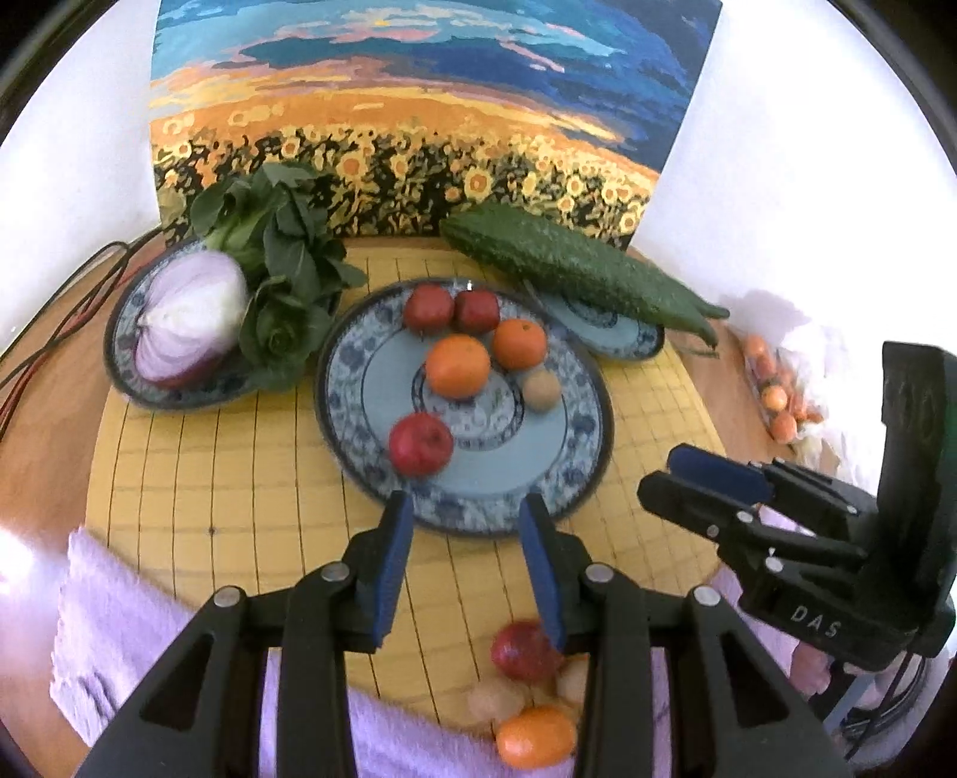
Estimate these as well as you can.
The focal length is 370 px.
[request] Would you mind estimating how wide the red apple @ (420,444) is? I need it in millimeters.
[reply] 31
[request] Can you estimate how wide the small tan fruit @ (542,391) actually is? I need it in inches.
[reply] 0.9
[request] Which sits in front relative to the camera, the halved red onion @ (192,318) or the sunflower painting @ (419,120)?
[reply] halved red onion
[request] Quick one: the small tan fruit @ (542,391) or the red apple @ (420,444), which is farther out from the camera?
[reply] small tan fruit
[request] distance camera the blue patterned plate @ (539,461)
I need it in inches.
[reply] 8.0
